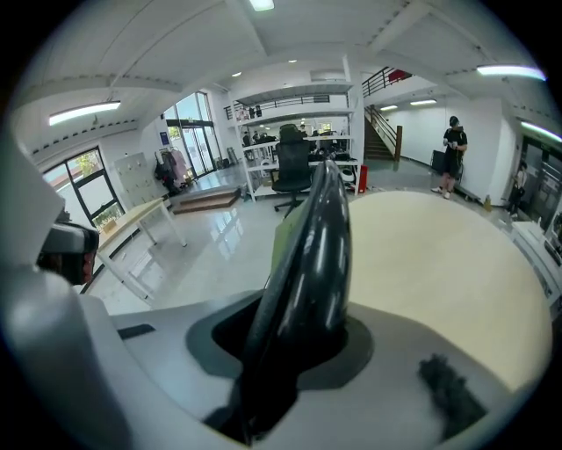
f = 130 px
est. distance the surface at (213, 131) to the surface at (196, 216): 640 centimeters
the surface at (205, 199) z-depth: 286 centimeters
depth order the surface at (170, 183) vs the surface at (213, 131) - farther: the surface at (213, 131)
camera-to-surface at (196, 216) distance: 244 centimeters
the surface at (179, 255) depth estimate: 153 centimeters
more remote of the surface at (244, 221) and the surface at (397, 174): the surface at (397, 174)
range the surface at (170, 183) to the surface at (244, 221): 346 centimeters
